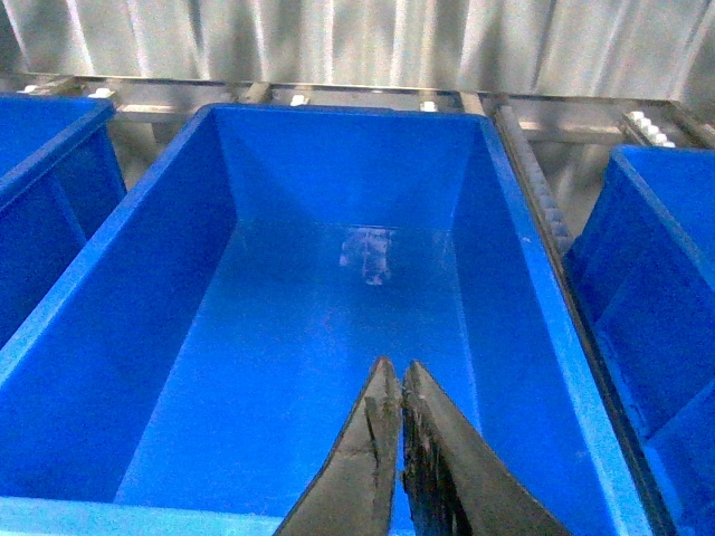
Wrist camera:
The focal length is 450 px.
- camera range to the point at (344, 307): 55cm.
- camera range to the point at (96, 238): 35cm.
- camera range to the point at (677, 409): 37cm.
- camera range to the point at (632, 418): 40cm.
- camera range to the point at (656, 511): 30cm.
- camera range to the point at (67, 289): 30cm.
